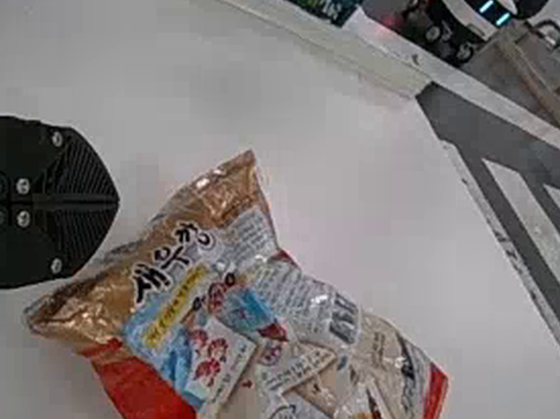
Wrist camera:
farther-by the point at column 522, row 15 vs the point at column 247, row 131 (cm): 379.0
farther-by the point at column 312, row 206 vs the point at column 165, row 198 (cm): 9.2
farther-by the point at column 514, row 145 vs the point at column 400, row 190 (cm): 350.8
point-to-point distance the point at column 522, row 15–the point at column 247, row 131 (cm): 474.6
measured depth of the point at column 481, row 326 (cm): 44.6
straight-line distance the point at column 400, row 190 to the point at column 514, row 145 (cm): 403.5
3D distance between the point at column 312, row 206 and the point at column 165, row 198 (cm): 14.3
